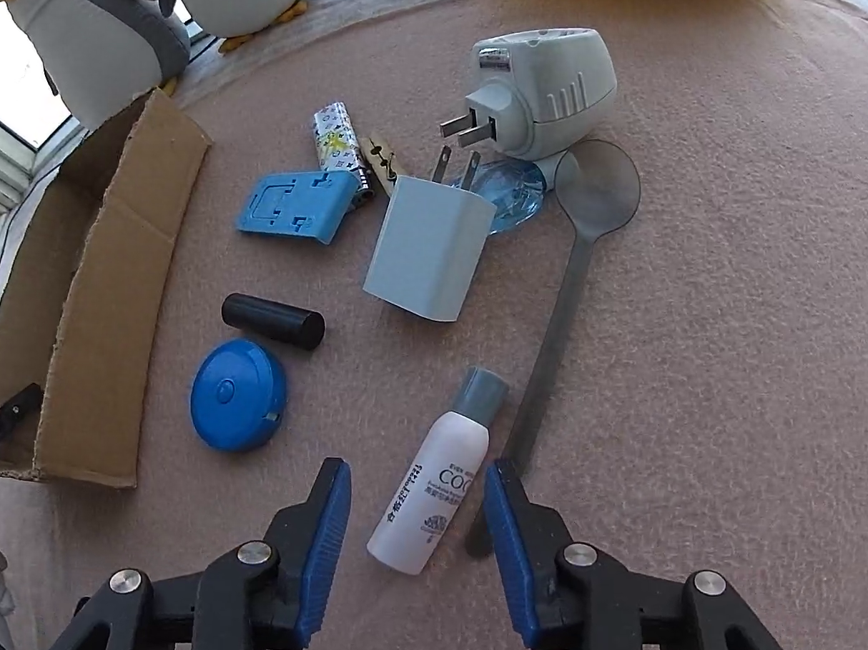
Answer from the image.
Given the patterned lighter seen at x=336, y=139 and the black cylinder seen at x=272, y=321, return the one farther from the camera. The patterned lighter
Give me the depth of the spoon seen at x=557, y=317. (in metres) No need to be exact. Around 0.15 metres
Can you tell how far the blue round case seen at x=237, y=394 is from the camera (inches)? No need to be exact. Around 7 inches
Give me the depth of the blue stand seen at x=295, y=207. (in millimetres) Around 199 millimetres
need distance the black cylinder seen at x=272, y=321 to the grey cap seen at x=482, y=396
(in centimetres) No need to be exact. Around 10 centimetres
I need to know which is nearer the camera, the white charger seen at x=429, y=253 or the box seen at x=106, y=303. The white charger
